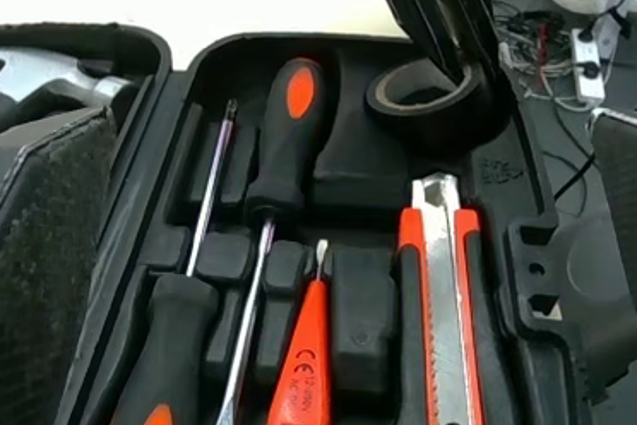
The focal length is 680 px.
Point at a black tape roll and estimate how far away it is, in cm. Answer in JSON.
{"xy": [444, 117], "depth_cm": 25.9}
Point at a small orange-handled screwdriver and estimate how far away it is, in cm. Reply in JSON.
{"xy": [300, 417], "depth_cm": 19.1}
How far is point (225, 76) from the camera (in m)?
0.30
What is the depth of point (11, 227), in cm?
6.5
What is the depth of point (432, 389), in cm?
19.2
